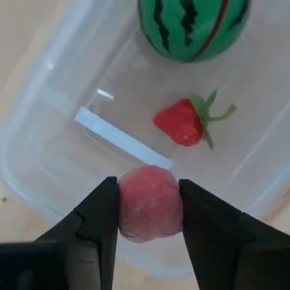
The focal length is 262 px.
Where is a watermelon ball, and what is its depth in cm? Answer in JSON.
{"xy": [193, 26], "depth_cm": 12.9}
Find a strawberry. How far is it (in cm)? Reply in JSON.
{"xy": [182, 121], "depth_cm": 17.5}
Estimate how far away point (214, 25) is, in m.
0.128
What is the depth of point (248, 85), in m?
0.195
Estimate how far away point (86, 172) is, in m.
0.206
